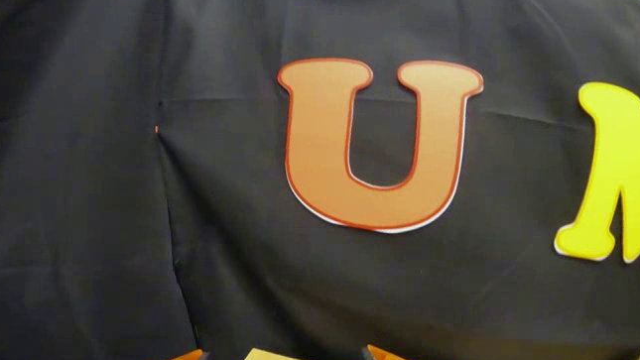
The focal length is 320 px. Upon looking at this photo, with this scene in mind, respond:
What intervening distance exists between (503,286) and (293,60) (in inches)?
20.16

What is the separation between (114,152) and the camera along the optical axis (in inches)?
19.87

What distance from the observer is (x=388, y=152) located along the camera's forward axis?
44.2cm

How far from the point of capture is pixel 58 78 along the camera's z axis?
15.93 inches

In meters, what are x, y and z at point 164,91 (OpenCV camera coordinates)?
(-0.295, -0.207, 0.540)

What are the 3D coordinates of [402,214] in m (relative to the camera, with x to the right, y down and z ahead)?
(0.118, 0.054, 0.436)

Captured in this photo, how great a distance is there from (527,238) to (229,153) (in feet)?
1.62

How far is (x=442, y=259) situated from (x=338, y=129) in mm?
263

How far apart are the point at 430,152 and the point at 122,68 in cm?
56.7

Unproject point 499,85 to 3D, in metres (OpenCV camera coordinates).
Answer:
(0.248, -0.157, 0.369)

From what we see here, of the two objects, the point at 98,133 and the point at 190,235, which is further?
the point at 190,235

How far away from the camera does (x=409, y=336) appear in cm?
44.7

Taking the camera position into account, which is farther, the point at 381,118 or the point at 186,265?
the point at 186,265

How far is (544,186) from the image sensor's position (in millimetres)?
355

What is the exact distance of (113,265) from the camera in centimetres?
51.7

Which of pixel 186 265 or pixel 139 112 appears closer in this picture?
pixel 139 112

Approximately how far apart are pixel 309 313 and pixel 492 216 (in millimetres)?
357

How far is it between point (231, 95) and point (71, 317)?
0.62 meters

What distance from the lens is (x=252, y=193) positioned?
51.3 centimetres

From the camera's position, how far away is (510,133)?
37.1 cm

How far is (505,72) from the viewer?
36.1 centimetres
